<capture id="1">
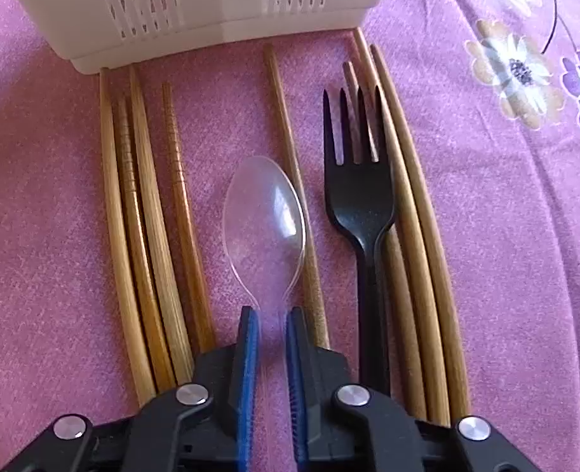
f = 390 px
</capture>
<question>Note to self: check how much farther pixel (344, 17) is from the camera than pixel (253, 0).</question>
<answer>0.023m, approximately.</answer>
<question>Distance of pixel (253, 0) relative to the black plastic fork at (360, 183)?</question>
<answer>That's roughly 0.078m.</answer>
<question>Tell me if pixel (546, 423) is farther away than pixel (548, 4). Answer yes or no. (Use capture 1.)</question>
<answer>No</answer>
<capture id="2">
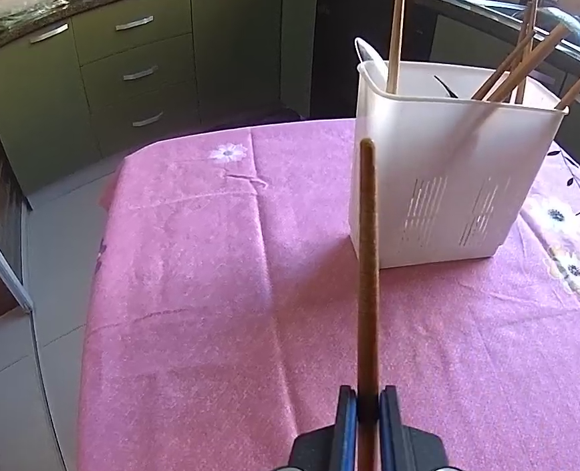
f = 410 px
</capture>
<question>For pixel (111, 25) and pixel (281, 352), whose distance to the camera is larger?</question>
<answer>I'd go with pixel (111, 25).</answer>
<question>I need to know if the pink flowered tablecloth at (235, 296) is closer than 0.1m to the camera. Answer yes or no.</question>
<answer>No</answer>
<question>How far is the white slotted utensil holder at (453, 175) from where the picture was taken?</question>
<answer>About 0.268m.</answer>
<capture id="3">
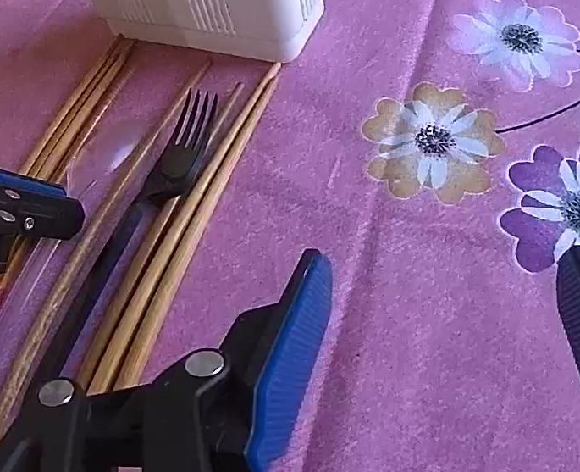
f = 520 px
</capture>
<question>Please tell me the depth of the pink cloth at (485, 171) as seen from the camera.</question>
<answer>Looks like 0.211m.</answer>
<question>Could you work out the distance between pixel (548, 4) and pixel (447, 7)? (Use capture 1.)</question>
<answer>About 0.095m, straight-line.</answer>
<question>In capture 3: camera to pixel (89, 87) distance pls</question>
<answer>Around 0.280m.</answer>
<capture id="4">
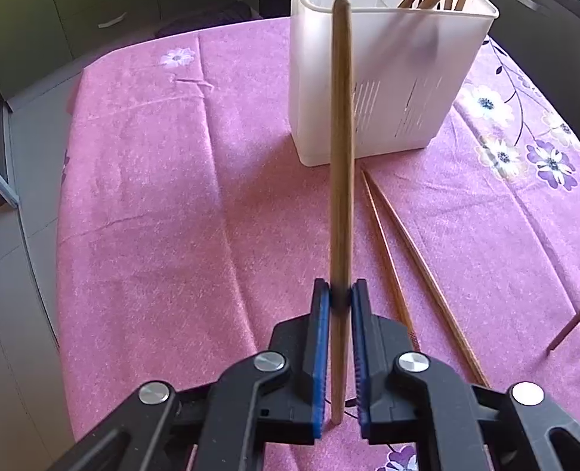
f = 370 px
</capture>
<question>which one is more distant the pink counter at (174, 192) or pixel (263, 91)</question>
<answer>That's pixel (263, 91).</answer>
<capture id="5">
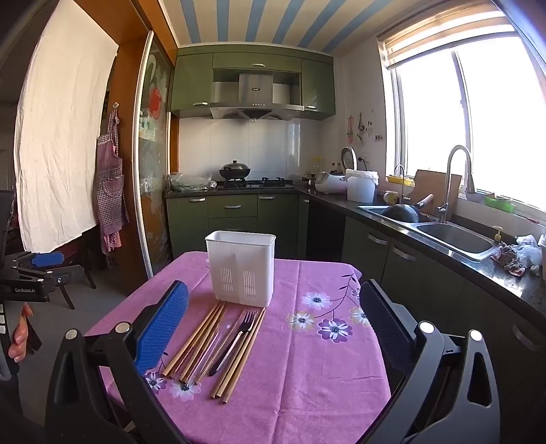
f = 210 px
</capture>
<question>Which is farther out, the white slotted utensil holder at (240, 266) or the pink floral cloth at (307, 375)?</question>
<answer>The white slotted utensil holder is the farther one.</answer>
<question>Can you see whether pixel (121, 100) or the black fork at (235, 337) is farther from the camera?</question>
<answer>Pixel (121, 100) is further.</answer>
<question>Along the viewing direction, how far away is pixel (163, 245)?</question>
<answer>Somewhere near 1.778m.</answer>
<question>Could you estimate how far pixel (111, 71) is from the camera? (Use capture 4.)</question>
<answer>Pixel (111, 71) sits about 0.390m away.</answer>
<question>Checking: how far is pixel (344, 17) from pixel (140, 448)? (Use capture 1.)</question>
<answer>Somewhere around 0.164m.</answer>
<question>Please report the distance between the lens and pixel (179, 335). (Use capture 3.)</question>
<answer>The depth is 0.205m.</answer>
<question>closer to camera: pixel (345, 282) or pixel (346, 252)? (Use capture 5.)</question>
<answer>Should be pixel (345, 282).</answer>
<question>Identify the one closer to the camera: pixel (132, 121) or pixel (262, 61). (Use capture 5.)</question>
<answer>The nearer one is pixel (132, 121).</answer>
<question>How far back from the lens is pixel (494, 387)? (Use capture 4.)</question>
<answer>That's 0.233m.</answer>
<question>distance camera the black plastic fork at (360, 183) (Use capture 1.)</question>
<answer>Estimated at 0.141m.</answer>
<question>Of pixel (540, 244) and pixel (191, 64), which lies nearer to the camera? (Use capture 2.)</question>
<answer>Pretty sure it's pixel (540, 244).</answer>
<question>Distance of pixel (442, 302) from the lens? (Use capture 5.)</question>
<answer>About 0.491m from the camera.</answer>
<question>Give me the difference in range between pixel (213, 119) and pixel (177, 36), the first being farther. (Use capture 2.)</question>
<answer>0.373m more distance.</answer>
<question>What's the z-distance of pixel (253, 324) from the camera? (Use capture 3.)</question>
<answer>It's about 0.095m away.</answer>
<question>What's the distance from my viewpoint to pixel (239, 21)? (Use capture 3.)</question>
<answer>Around 0.240m.</answer>
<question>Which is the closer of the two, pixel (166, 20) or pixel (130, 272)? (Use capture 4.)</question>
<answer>Pixel (130, 272) is in front.</answer>
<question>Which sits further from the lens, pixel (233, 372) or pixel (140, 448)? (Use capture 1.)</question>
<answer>My answer is pixel (233, 372).</answer>
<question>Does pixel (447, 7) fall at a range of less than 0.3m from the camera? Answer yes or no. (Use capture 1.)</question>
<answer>Yes</answer>
